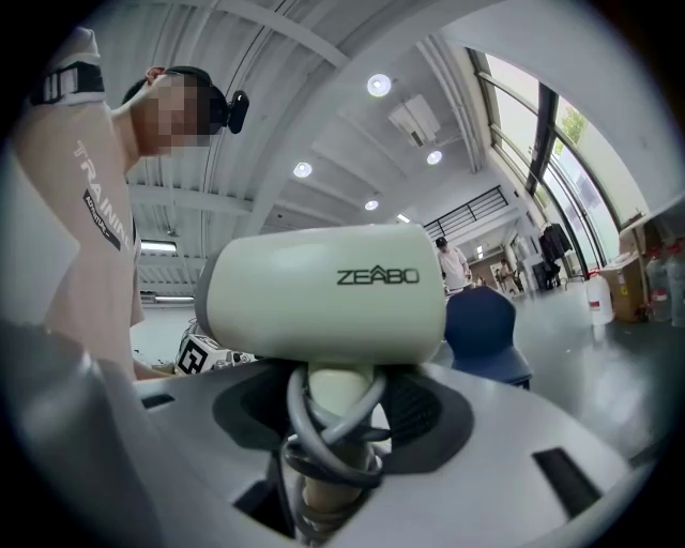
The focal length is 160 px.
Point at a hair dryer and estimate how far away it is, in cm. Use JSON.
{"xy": [328, 295], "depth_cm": 6.5}
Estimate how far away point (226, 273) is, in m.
0.07
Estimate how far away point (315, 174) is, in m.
5.14
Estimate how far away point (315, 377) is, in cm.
7.8
